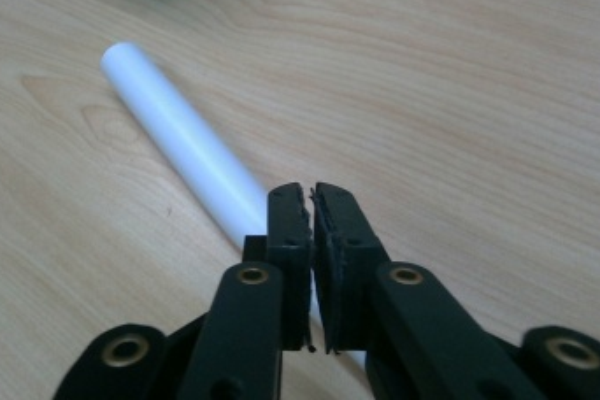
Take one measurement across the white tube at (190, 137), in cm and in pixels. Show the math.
Physical size ~ 2.5 cm
Opposite edges: (165, 157), (208, 123)
Size in pixels = sqrt((208 - 165)**2 + (157 - 123)**2) = 55 px
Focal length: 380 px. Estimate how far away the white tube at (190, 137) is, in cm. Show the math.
Distance from the camera = focal length * physical size / size in pixels = 380 * 2.5 / 55 = 17.3 cm
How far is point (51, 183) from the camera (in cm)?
19.4
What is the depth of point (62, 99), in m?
0.222
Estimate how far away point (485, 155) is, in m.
0.171
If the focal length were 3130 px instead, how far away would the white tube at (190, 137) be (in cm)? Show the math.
Distance from the camera = focal length * physical size / size in pixels = 3130 * 2.5 / 55 = 142.3 cm
